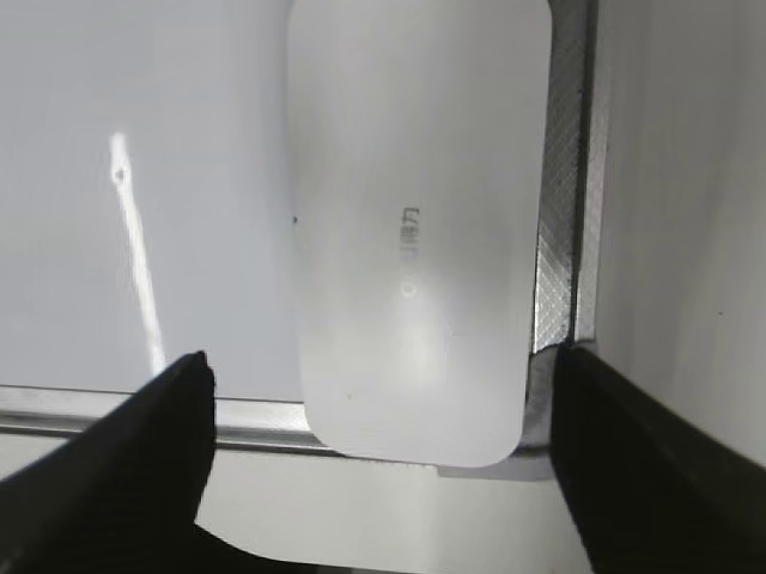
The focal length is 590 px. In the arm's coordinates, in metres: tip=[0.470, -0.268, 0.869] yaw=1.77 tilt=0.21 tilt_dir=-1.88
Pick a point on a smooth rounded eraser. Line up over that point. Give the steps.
Smooth rounded eraser: pixel (414, 227)
Where the gripper would land: (404, 314)
Offset right in the image ≈ 0.003 m
Offset up in the image ≈ 0.024 m
Image right, in the arm's axes = (cos(yaw), sin(yaw)) = (cos(1.77), sin(1.77)) = (-0.198, 0.980)
Image up, in the arm's axes = (-sin(yaw), cos(yaw)) = (-0.980, -0.198)
Move = offset right × image right + offset up × image up = 0.003 × (-0.198, 0.980) + 0.024 × (-0.980, -0.198) = (-0.024, -0.002) m
New position = tip + move = (0.470, -0.268) + (-0.024, -0.002) = (0.446, -0.270) m
Distance to move = √((-0.024)² + (-0.002)²) = 0.024 m
Lined up already (within 0.02 m)? 0.024 ≥ 0.02, so no
